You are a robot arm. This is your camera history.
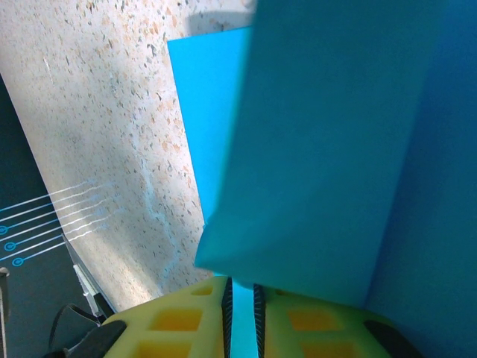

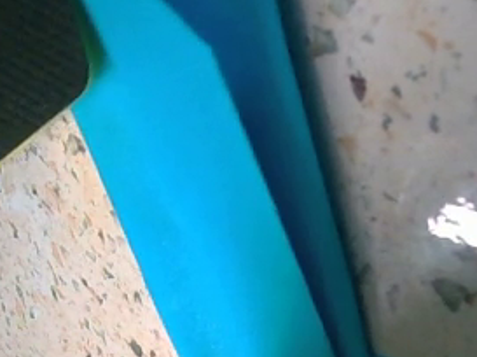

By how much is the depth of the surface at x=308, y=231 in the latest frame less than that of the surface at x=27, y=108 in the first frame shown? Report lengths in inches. 12 inches
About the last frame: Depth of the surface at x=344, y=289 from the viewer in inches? Approx. 3 inches
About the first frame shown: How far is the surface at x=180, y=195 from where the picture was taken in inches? Approx. 5 inches
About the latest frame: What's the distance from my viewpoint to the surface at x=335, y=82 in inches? Approx. 3 inches
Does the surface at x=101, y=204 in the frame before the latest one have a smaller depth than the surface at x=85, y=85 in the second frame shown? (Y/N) N
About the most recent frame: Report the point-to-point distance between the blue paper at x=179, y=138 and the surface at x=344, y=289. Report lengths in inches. Approx. 1 inch
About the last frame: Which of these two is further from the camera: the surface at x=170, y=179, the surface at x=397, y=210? The surface at x=170, y=179
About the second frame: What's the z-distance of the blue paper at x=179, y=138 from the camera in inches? Approx. 3 inches
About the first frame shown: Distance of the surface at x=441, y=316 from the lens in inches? Approx. 2 inches
